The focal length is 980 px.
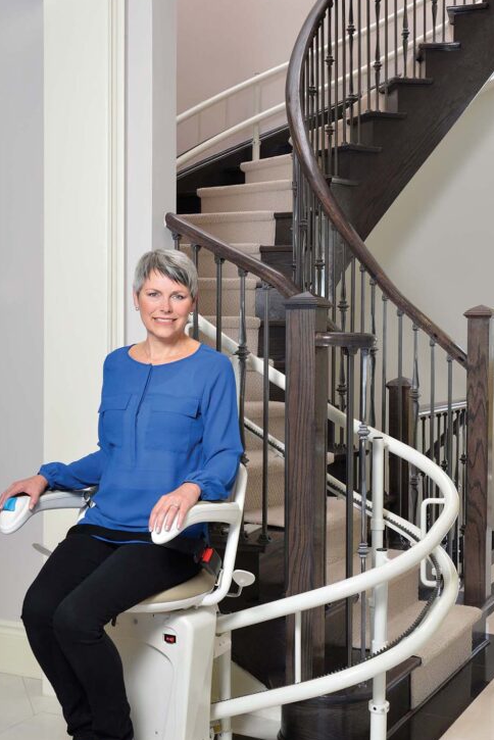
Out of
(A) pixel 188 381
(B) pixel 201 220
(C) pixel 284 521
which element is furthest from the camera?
(B) pixel 201 220

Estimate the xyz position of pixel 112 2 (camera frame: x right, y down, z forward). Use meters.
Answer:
(-0.45, -1.23, 3.30)

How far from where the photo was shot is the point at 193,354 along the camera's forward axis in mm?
2728

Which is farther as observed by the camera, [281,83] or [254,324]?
[281,83]

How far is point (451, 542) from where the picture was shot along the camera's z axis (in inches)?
177

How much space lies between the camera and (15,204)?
3.60 metres

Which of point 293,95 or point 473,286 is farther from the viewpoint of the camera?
point 473,286

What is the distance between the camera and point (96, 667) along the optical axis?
2.44 metres

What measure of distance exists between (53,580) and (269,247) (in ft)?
7.99

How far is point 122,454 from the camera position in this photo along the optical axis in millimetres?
2647

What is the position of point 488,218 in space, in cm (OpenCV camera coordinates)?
(165, -103, 670)

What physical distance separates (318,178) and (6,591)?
2019mm

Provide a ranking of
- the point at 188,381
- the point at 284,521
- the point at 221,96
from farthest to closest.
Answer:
the point at 221,96 > the point at 284,521 > the point at 188,381

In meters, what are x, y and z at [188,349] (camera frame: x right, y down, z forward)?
(-0.16, -0.06, 2.77)

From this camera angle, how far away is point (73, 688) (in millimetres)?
2546

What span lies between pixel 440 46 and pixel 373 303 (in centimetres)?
225

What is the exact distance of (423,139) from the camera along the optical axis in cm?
544

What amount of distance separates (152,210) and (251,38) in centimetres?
424

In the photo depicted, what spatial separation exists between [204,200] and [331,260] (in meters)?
1.68

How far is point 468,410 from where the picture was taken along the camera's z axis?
13.9 feet

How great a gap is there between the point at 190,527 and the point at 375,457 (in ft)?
2.27

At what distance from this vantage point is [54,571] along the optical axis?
2.60 metres

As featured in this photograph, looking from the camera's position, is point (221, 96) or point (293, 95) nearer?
point (293, 95)
